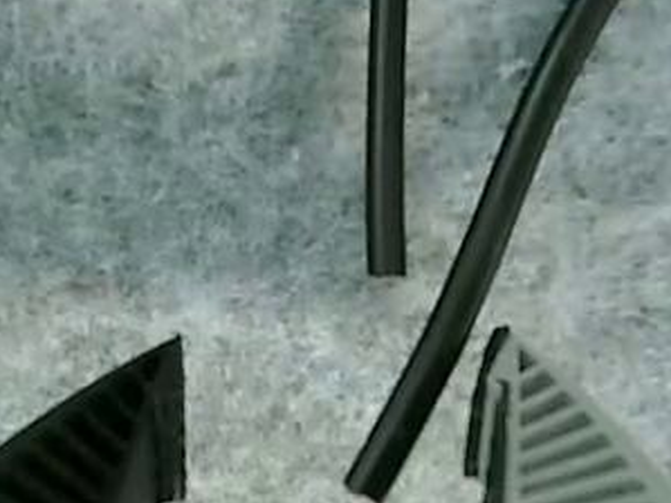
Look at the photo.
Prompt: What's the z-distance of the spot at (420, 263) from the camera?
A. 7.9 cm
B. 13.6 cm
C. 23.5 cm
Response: B. 13.6 cm

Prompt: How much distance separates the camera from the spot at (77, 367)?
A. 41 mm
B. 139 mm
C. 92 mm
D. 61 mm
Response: B. 139 mm

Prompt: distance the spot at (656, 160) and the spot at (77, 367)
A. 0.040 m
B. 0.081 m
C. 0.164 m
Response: B. 0.081 m

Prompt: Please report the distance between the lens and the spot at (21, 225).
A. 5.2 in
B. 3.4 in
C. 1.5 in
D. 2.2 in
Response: A. 5.2 in

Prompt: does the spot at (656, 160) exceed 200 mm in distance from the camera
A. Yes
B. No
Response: B. No

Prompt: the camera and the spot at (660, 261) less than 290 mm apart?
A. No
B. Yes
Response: B. Yes

